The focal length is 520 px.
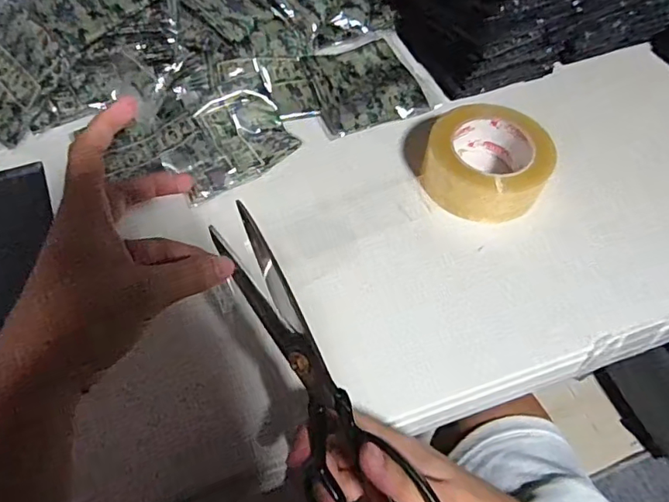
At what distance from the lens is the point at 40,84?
0.497 meters

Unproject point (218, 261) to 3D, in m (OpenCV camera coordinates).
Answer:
(-0.070, 0.006, 0.304)

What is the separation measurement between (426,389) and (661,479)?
0.902 metres

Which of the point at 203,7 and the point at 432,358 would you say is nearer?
the point at 432,358

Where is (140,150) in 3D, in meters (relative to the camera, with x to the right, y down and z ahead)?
(-0.207, -0.107, 0.528)

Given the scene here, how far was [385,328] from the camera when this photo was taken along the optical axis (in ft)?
1.657

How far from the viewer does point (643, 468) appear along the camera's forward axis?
1132 mm

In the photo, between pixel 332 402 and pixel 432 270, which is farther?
pixel 432 270

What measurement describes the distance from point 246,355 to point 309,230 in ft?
0.477

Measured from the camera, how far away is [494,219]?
516mm

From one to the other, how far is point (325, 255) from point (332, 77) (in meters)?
0.231

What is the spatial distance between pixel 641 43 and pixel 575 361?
1.524 ft

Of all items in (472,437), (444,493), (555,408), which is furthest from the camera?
(555,408)

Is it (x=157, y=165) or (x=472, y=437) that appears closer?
(x=157, y=165)

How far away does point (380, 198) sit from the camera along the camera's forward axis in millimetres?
536

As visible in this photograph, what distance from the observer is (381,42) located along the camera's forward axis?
0.632 m

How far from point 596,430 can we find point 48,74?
122.2 cm

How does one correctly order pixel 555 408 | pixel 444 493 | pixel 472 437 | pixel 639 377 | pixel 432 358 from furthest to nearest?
pixel 555 408
pixel 639 377
pixel 472 437
pixel 432 358
pixel 444 493

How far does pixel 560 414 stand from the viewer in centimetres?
119.7

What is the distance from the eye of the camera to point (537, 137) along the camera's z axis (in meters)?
0.528

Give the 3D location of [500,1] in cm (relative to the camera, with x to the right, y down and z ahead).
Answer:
(16.9, -25.5, 53.2)

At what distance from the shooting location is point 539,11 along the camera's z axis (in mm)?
562

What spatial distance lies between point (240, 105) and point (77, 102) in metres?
0.182
